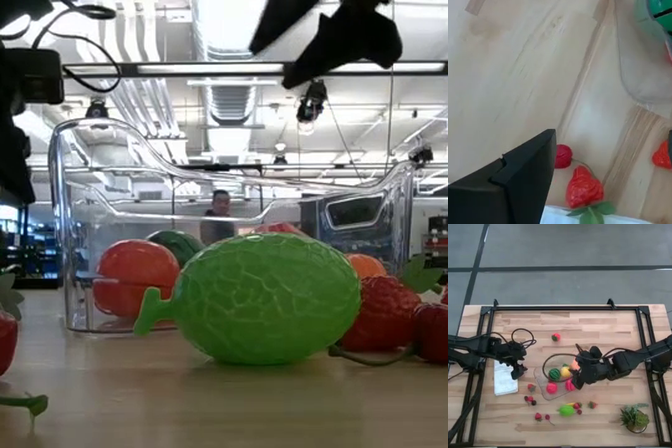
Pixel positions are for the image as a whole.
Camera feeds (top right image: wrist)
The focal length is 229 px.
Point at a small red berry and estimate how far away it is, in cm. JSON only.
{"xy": [563, 156], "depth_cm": 19.4}
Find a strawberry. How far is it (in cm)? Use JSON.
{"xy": [584, 187], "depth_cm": 18.4}
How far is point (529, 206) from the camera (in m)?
0.074
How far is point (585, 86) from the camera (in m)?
0.219
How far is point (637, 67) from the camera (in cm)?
23.2
